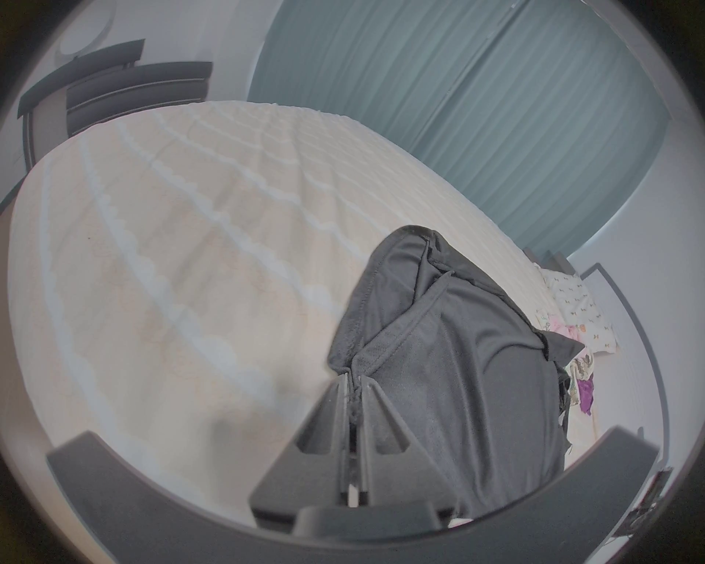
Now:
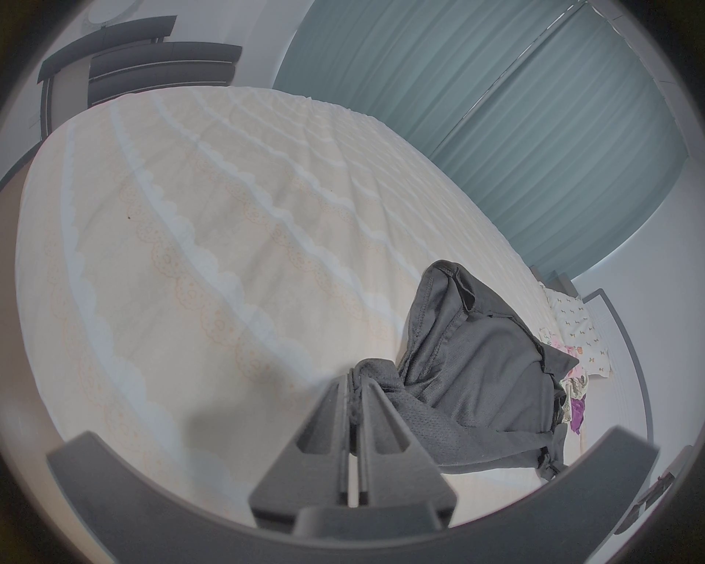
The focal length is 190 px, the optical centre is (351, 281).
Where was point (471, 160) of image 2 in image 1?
[451, 148]
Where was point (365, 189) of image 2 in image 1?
[319, 183]
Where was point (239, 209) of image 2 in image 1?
[179, 218]
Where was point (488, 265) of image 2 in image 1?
[471, 248]
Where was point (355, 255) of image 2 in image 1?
[295, 247]
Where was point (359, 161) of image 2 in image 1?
[318, 158]
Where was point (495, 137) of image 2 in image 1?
[473, 122]
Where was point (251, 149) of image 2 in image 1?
[202, 160]
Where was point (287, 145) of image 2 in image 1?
[240, 151]
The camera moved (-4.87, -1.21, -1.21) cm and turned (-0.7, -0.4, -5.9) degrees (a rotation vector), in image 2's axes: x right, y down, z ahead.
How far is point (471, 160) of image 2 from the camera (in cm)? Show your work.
In image 1: (451, 148)
Lens distortion: too large to triangulate
Estimated depth ≈ 109.7 cm
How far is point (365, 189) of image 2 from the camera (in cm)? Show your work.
In image 1: (319, 183)
Lens distortion: too large to triangulate
Estimated depth ≈ 26.1 cm
